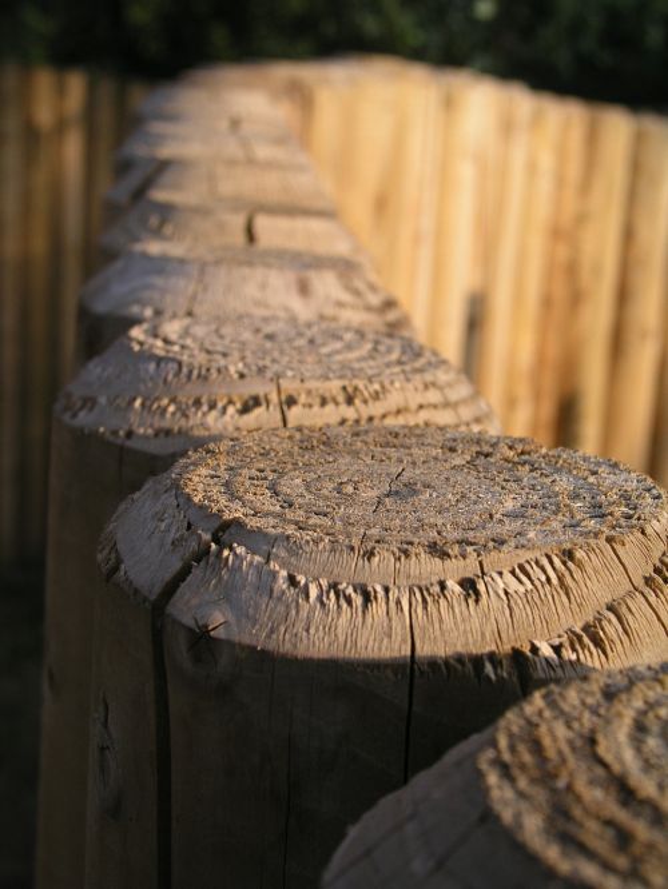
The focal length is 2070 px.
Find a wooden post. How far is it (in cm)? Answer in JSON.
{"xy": [146, 438], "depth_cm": 49.8}
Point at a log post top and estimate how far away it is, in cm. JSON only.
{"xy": [385, 539], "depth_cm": 39.6}
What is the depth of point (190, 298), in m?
0.601
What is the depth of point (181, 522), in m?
0.418
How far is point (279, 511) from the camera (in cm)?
41.2
